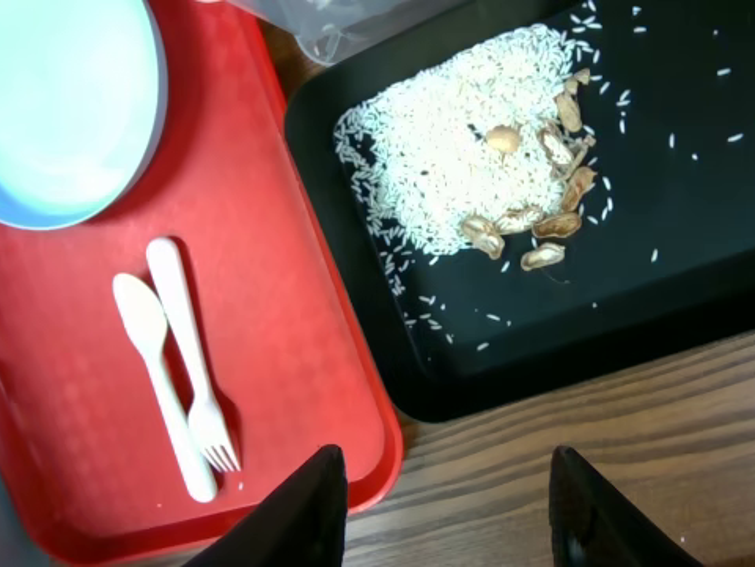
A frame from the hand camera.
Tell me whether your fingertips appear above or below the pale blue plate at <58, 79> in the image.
below

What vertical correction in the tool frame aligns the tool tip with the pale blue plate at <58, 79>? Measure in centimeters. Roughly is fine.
6 up

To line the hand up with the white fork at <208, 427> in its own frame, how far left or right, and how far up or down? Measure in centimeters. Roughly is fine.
16 left / 15 down

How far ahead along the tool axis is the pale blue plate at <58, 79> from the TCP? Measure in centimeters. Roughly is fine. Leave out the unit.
26

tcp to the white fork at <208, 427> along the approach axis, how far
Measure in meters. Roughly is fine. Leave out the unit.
0.19

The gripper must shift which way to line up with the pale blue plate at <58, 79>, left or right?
left

